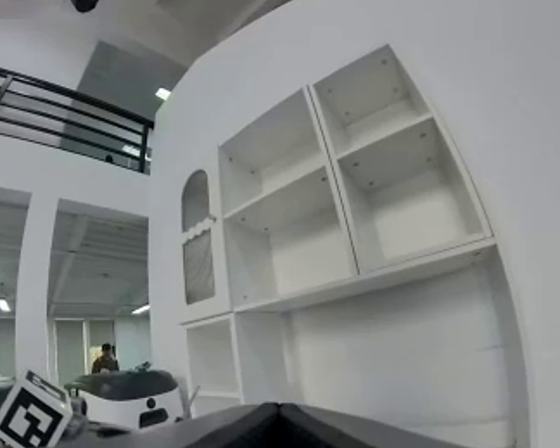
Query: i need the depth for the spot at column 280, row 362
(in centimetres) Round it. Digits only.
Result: 82
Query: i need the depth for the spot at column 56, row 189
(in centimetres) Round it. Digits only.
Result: 172
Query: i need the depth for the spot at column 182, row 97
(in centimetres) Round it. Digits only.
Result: 233
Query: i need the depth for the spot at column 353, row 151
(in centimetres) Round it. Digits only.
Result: 66
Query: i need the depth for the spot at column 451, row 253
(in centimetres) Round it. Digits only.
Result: 46
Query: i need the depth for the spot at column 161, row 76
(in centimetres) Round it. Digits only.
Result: 393
